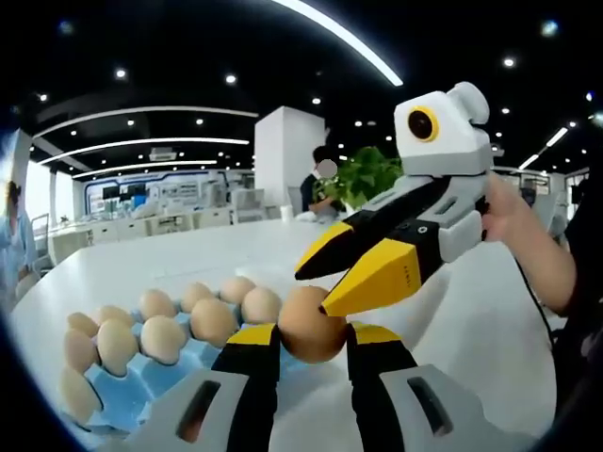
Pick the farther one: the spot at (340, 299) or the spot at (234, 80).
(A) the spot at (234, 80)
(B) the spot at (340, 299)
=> A
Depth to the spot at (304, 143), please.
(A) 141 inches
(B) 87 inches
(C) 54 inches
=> A
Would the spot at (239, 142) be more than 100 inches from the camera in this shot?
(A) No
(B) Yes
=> B
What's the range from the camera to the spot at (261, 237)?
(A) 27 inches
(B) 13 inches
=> A
